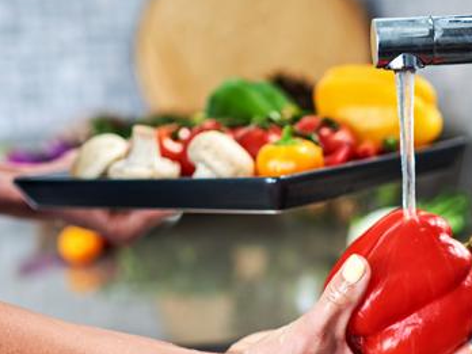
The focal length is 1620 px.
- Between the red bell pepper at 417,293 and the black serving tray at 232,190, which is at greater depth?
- The black serving tray.
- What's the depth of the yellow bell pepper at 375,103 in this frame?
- 120.3 centimeters.
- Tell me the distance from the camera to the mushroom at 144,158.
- 117.7 centimeters.
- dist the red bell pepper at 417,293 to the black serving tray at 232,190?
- 20.9 centimeters.
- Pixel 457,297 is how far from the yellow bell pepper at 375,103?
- 26.7 centimeters.
